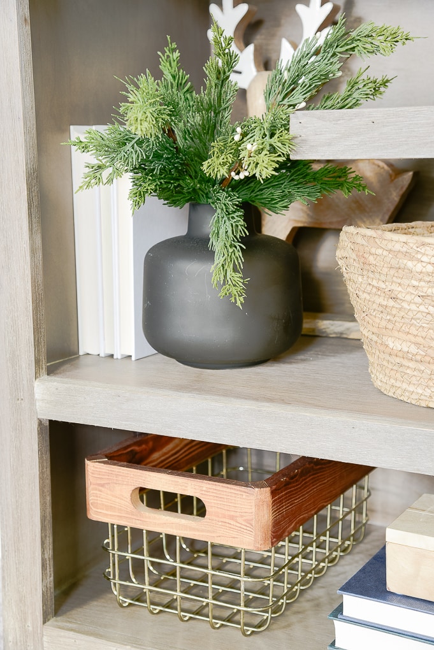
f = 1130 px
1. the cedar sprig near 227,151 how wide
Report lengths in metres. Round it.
Maybe 0.4 m.
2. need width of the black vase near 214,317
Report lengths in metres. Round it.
Somewhere near 0.2 m.
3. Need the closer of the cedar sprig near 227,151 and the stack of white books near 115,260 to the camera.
Looks like the cedar sprig.
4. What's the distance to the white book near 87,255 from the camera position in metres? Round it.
I'd estimate 1.4 m.
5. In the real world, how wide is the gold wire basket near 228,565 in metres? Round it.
It's about 0.2 m across.
